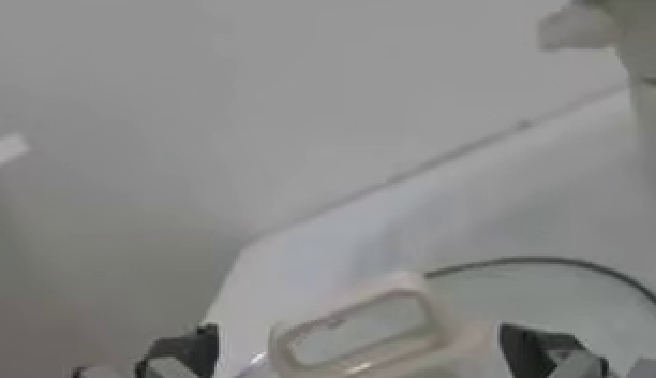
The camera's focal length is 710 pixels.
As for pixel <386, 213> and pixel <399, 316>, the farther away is pixel <386, 213>.
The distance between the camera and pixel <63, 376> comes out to 0.940 meters.
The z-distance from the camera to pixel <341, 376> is 0.379 meters.
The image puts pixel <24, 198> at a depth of 0.864 meters.
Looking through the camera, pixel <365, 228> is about 0.681 meters away.
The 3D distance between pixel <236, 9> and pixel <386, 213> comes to 0.274 meters.
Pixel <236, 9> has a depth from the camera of 0.758 meters.
